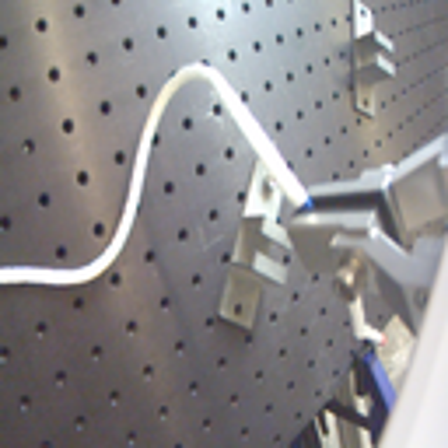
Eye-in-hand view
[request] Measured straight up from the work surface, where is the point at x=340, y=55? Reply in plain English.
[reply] Its height is 0.0 centimeters.
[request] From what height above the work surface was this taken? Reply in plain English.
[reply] The camera is at 21.6 centimeters.
